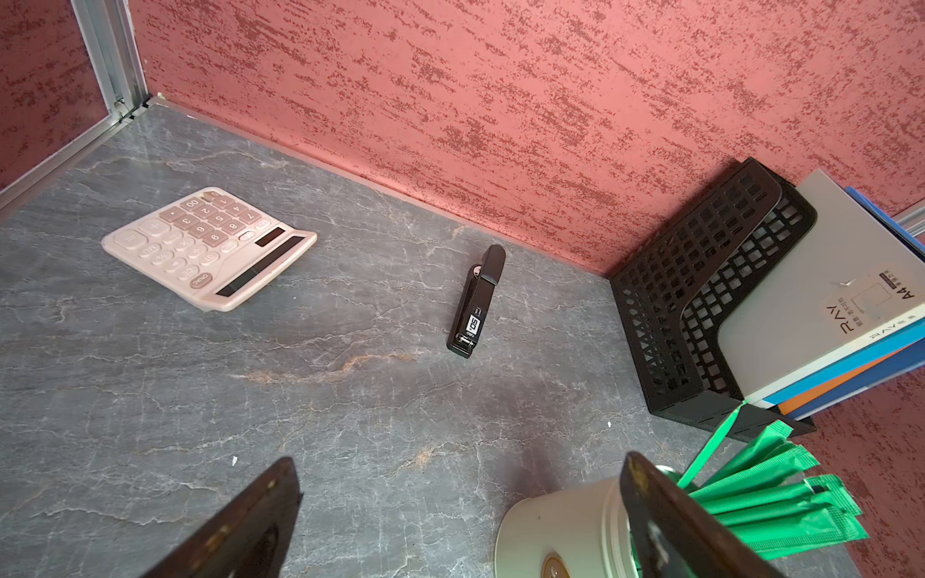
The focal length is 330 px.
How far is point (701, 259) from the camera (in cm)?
48.8
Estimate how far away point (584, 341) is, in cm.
51.4
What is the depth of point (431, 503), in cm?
29.7
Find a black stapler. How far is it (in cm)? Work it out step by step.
Location: (483, 278)
Endpoints: (457, 353), (495, 244)
Size in pixels = sqrt((495 - 457)^2 + (353 - 244)^2) = 115 px
Real size: about 14.9 cm
Distance = focal length * real size / size in pixels = 330 * 14.9 / 115 = 42.8 cm
